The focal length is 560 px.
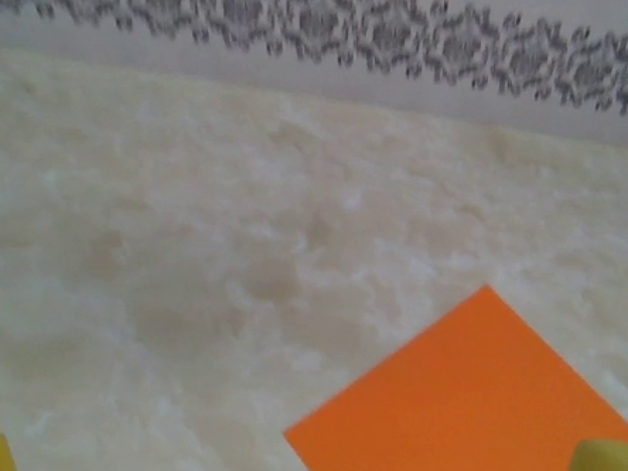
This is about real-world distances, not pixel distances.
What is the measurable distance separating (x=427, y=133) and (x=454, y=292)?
16.4 cm

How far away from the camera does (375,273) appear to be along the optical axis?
1.269ft

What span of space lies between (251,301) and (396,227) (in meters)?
0.131

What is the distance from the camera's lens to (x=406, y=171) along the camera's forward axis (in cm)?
45.8

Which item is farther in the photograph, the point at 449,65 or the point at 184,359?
the point at 449,65

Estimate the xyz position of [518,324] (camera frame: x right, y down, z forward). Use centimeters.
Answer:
(14.1, 6.2, 38.7)

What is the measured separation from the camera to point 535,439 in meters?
0.337

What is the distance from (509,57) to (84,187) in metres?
0.353

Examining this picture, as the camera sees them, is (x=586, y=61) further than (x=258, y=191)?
Yes

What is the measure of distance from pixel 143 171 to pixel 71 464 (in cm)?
20.5

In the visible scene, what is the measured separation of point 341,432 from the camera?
1.023 feet

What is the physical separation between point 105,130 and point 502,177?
1.064 feet

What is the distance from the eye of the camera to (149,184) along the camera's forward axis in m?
0.390

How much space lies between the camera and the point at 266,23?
441mm

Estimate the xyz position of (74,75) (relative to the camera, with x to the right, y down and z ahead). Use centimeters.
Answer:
(-19.2, -12.8, 44.0)

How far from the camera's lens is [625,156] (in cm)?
54.1

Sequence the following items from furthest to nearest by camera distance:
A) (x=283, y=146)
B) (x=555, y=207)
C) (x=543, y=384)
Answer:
(x=555, y=207)
(x=283, y=146)
(x=543, y=384)

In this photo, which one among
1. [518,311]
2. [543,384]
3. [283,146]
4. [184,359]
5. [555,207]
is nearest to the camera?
[184,359]

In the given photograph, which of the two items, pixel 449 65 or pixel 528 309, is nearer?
pixel 528 309

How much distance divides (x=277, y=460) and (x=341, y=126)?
282mm

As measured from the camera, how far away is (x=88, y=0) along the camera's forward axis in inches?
16.07

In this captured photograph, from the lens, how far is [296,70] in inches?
18.75

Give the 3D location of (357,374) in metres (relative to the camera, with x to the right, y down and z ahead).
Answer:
(0.026, 0.084, 0.336)
